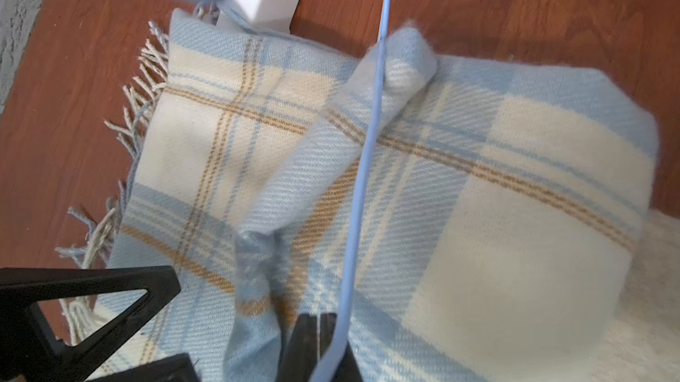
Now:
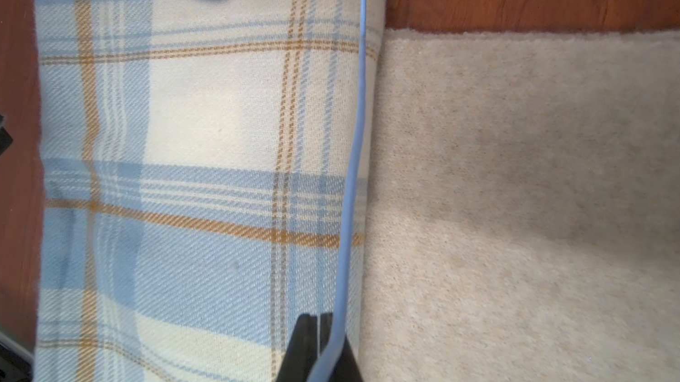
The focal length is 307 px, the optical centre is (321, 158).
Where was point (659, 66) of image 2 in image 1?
out of view
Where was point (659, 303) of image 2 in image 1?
out of view
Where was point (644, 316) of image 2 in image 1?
out of view
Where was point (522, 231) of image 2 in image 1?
out of view
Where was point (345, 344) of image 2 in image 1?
on the gripper
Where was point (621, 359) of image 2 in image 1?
out of view
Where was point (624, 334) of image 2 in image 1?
out of view
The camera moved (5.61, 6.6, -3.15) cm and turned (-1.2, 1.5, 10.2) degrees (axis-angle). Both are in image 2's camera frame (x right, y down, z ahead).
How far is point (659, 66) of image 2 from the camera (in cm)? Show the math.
Match in image 1: out of view, so can't triangulate
Depth by eye ≈ 16.0 cm
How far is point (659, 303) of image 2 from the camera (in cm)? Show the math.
Match in image 1: out of view, so can't triangulate
Depth by eye ≈ 15.0 cm
